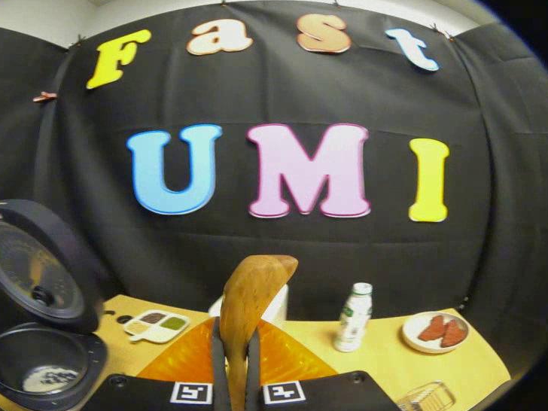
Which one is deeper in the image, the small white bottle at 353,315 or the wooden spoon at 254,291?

The small white bottle.

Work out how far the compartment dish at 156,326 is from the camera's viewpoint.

Approx. 49.2 cm.

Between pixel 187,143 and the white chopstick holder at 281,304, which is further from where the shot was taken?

Pixel 187,143.

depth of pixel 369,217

Approx. 68.9 cm.

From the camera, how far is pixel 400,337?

Approx. 48.7 cm.

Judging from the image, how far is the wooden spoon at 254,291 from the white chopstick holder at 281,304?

Approx. 41.0 cm.

